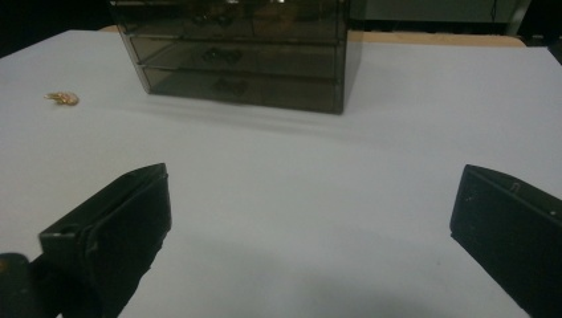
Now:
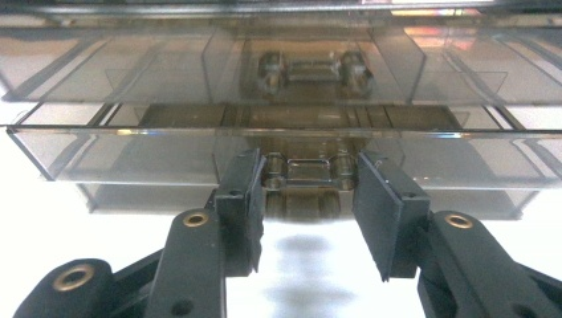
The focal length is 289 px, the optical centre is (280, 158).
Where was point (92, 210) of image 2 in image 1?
[149, 93]
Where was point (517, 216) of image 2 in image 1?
[338, 111]
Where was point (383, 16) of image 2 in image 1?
out of view
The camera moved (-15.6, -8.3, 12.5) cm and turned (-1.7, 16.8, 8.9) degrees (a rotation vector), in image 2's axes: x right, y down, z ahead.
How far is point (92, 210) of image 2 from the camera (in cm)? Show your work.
In image 1: (149, 93)
Lens distortion: small
With the camera's turn undone = (149, 93) rotated by (1.7, -16.8, -8.9) degrees = (14, 102)
Parallax in y = 102 - 210 = -108 px
Pixels from centre = 102 - 158 = -56 px
Depth = (focal length * move down - pixels from centre * move ahead) / parallax = (289 * (-8.3) - (-56) * 12.5) / (-108) = (-2398.7 - (-700)) / (-108) = -1698.7 / (-108) = 15.7 cm
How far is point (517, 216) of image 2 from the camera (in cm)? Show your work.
In image 1: (338, 111)
Lens distortion: small
With the camera's turn undone = (338, 111) rotated by (1.7, -16.8, -8.9) degrees = (244, 101)
Parallax in x = 244 - 517 = -273 px
Pixels from centre = 244 - 280 = -36 px
Depth = (focal length * move right - pixels from centre * move ahead) / parallax = (289 * (-15.6) - (-36) * 12.5) / (-273) = (-4508.4 - (-450)) / (-273) = -4058.4 / (-273) = 14.9 cm
